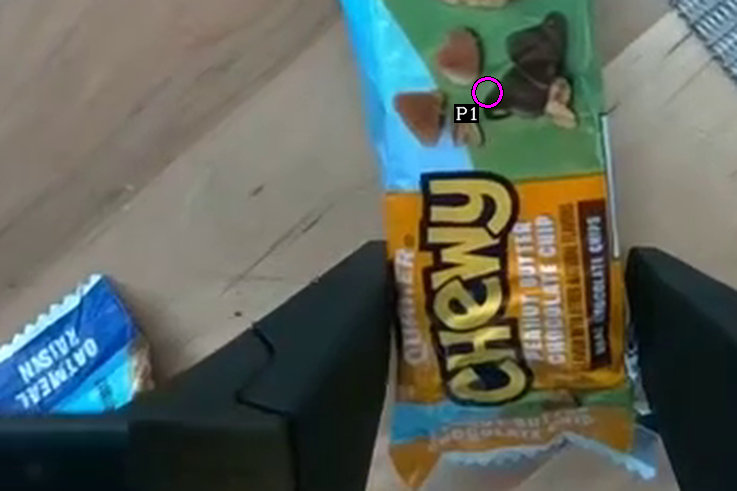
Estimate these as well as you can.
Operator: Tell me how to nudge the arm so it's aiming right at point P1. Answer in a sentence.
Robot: You point straight at point P1 after moving 7 mm left and 34 mm up.
